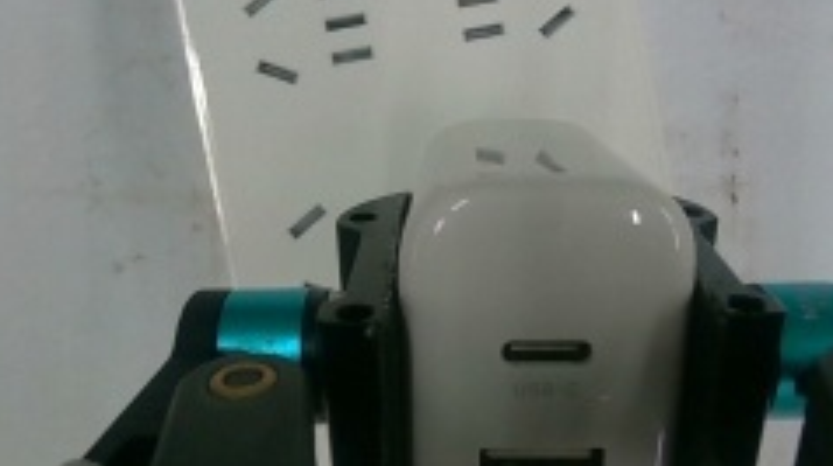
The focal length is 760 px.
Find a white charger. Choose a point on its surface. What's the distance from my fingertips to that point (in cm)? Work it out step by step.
Where the fingertips would meet: at (517, 345), depth ≈ 11.2 cm
White charger: at (547, 243), depth ≈ 8.3 cm
Ahead = object depth − fingertip depth = 8.3 − 11.2 = -2.9 cm
Right of the fingertips ≈ 0.1 cm
Down from the fingertips ≈ -1.3 cm
Distance = √(ahead² + right² + down²) = √((-2.9)² + 0.1² + (-1.3)²) = 3.2 cm
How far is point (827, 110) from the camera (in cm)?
18.0
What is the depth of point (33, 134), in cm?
16.8
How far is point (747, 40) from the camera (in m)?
0.18
